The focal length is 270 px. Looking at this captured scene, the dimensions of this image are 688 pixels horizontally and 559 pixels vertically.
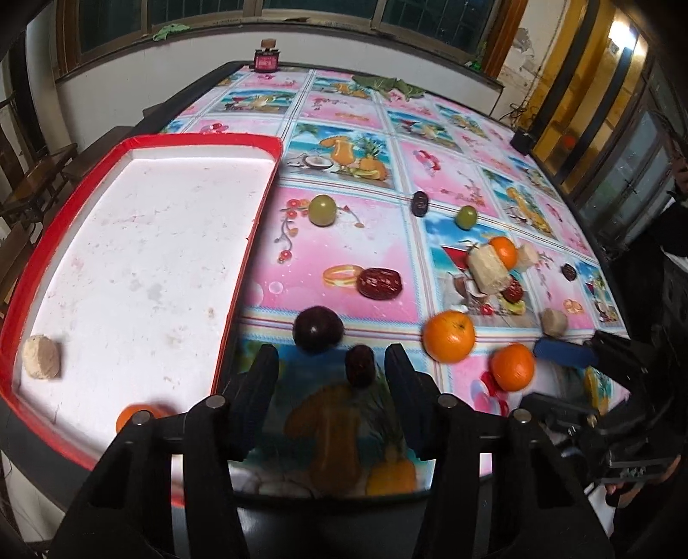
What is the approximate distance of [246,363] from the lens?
0.149 m

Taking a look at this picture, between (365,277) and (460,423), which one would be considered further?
(365,277)

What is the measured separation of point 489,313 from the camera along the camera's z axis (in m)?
0.200

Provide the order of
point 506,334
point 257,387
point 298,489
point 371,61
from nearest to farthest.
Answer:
point 257,387, point 298,489, point 506,334, point 371,61

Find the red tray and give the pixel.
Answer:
[252,224]

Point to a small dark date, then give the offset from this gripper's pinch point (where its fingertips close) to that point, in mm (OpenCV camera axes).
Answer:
[360,366], offset (17, 13, 15)

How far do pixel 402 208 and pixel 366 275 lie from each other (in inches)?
4.36

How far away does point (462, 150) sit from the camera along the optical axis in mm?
372

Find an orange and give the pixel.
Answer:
[128,415]

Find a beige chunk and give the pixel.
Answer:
(41, 357)

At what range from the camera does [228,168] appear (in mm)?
238

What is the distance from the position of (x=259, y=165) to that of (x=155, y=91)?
1505 mm

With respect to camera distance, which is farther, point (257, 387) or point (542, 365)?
point (542, 365)

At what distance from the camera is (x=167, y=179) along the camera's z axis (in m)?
0.218

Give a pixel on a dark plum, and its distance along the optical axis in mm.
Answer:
(318,329), 146 mm

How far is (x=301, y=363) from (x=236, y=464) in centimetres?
7.4

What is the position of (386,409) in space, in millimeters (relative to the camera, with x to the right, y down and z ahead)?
(34, 78, 146)

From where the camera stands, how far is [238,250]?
0.187m

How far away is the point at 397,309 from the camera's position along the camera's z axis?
186 mm

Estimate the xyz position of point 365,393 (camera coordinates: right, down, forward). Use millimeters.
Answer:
(21, 68, 150)

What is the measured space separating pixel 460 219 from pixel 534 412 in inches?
7.83

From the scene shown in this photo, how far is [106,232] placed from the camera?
17.3 cm
